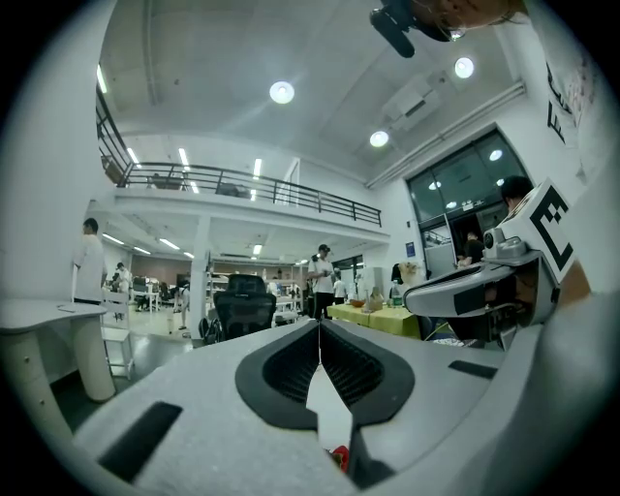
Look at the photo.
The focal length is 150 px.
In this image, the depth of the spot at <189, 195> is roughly 92.4 inches.
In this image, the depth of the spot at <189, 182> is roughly 113.6 inches.
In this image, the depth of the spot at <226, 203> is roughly 105.9 inches.
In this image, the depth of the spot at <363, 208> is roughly 201.7 inches.
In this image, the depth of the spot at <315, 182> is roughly 174.1 inches.
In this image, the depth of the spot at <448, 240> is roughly 137.4 inches.
